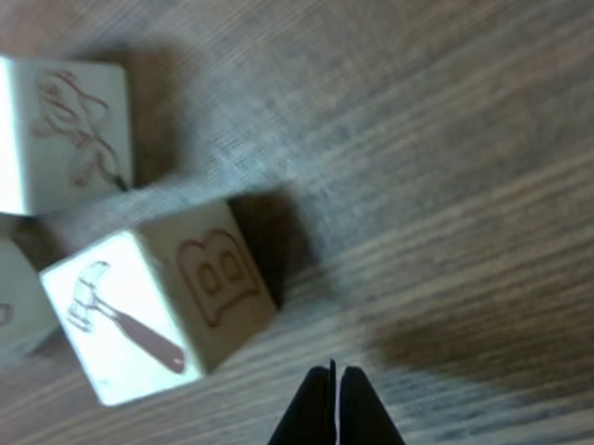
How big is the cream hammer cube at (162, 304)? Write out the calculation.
Real size ~ 3.0 cm
Edges: (128, 229), (196, 379)
Apparent size = sqrt((196 - 128)**2 + (379 - 229)**2) = 165 px
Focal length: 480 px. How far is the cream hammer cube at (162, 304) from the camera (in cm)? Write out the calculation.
Depth = focal length * real size / apparent size = 480 * 3.0 / 165 = 8.7 cm
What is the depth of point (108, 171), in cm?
10.9
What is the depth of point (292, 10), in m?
0.094
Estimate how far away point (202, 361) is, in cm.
8.6
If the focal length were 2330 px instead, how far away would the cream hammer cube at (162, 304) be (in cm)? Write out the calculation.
Depth = focal length * real size / apparent size = 2330 * 3.0 / 165 = 42.4 cm
